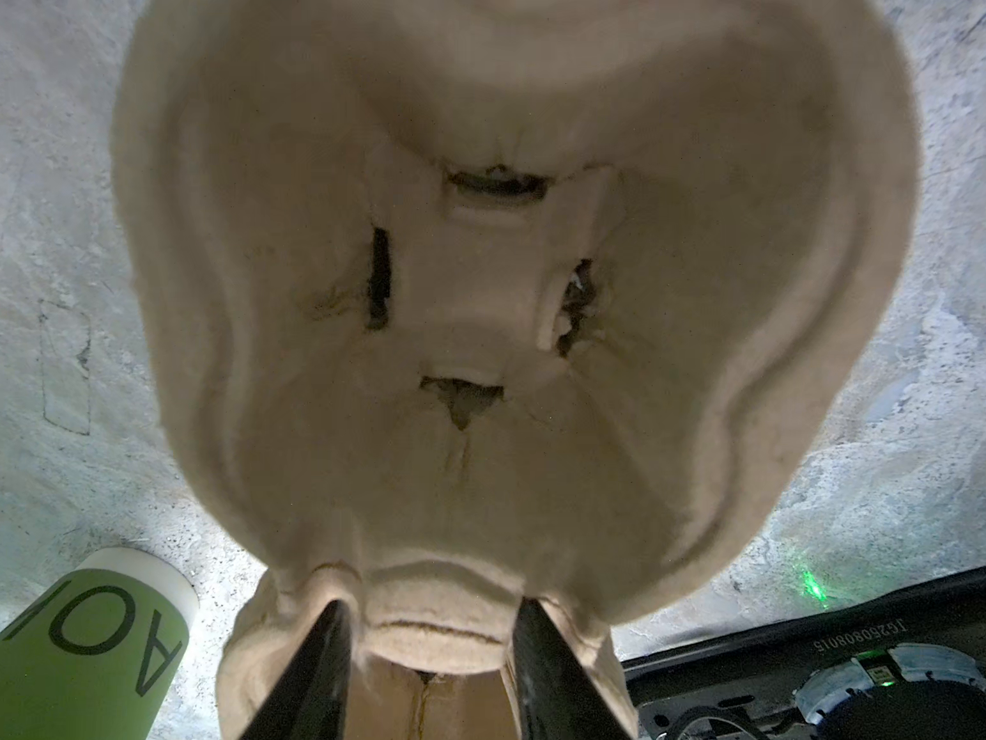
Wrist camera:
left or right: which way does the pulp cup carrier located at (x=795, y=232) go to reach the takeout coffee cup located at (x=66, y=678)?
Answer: left
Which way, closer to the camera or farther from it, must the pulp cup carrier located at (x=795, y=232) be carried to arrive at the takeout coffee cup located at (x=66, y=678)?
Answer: farther
